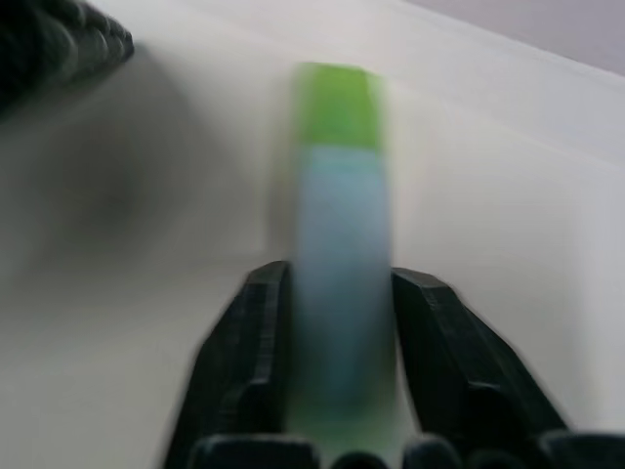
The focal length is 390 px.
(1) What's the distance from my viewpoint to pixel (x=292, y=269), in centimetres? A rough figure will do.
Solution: Somewhere near 9 centimetres.
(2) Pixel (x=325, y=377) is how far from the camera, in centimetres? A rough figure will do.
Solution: Close to 8 centimetres.
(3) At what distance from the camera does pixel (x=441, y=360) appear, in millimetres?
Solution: 65 millimetres.
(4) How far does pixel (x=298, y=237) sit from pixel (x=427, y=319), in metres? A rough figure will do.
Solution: It comes to 0.04 metres.
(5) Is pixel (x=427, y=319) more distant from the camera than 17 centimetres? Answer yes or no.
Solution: no
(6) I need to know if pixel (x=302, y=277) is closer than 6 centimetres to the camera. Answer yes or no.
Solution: no
